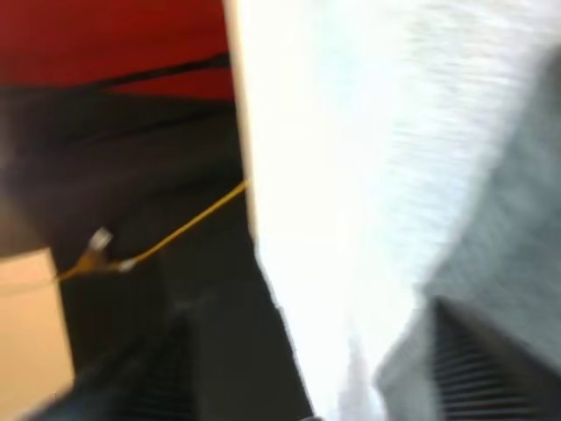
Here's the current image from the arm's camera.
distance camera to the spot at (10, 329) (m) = 1.350
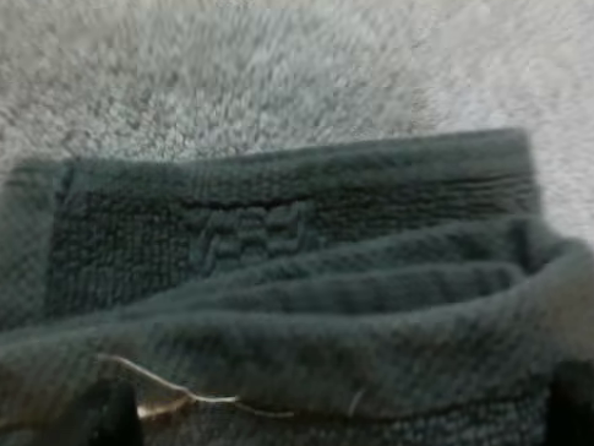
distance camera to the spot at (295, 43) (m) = 0.186
